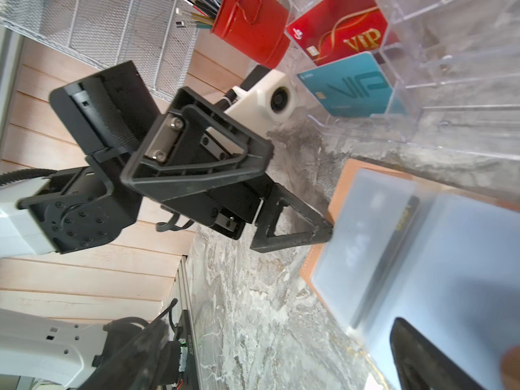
the red pen cup lateral displacement relative to the gripper: Left: 5.0 cm.
Image up/down needed from the gripper axis for the red card: Up.
depth at the red card: 15.7 cm.
